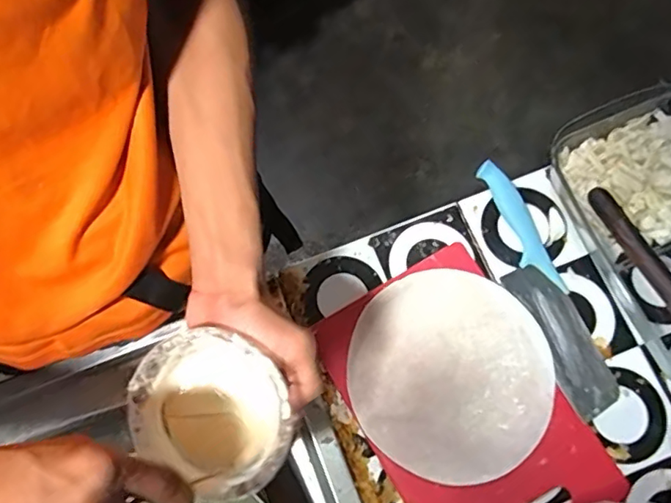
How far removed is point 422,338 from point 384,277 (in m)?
0.07

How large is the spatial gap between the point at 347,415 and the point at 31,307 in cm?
29.2

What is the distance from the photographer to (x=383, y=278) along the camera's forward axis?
0.57 m

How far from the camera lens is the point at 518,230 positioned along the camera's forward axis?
0.58 meters

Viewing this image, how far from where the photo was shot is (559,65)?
147.3 cm

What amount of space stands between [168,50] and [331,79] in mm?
1125

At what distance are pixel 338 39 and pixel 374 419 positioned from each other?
1.22 m

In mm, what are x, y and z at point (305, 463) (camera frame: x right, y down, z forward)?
(-28, 197, 516)

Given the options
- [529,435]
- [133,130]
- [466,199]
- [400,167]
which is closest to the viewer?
[133,130]

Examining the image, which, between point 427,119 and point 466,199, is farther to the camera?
point 427,119

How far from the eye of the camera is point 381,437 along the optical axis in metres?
0.52

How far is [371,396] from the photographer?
20.86 inches

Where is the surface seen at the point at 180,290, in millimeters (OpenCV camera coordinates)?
(-130, 33, 463)

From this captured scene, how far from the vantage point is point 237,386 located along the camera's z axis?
36.9 cm

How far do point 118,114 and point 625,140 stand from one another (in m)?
0.48

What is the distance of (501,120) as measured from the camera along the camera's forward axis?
1.47m

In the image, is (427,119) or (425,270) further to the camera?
(427,119)

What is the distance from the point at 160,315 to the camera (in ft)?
1.52

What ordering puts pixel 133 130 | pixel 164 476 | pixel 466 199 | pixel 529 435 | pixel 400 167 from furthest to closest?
pixel 400 167, pixel 466 199, pixel 529 435, pixel 133 130, pixel 164 476

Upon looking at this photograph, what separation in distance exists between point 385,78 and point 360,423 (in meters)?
1.20

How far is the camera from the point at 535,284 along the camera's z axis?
1.839ft

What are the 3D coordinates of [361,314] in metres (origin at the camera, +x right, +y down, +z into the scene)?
(0.025, 0.063, 0.558)

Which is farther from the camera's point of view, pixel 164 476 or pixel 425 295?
pixel 425 295
